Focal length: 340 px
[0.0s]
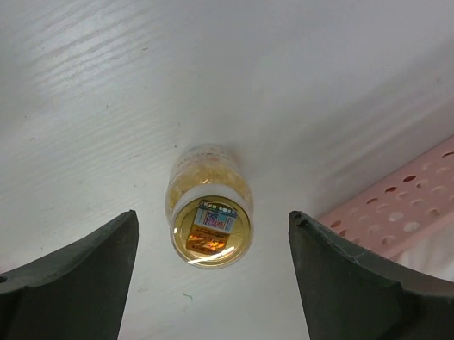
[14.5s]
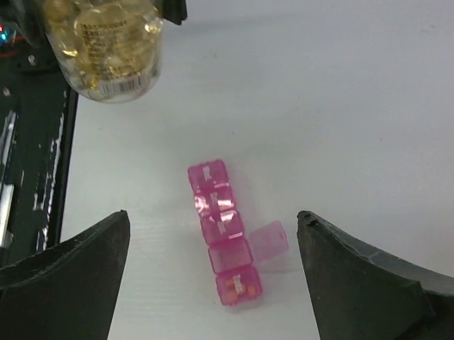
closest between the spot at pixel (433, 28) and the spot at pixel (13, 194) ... spot at pixel (13, 194)
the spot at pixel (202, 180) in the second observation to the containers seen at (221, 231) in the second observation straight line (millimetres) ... 55
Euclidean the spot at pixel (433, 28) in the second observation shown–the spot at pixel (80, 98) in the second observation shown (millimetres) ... 456
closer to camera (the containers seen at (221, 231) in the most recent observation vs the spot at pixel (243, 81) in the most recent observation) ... containers seen at (221, 231) in the most recent observation
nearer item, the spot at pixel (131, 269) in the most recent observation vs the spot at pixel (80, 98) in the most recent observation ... spot at pixel (131, 269) in the most recent observation
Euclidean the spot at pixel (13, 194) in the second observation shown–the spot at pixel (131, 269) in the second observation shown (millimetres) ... 165
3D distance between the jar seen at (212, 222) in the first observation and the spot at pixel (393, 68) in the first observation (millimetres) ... 177
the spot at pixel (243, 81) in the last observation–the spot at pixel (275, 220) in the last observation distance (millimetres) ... 176
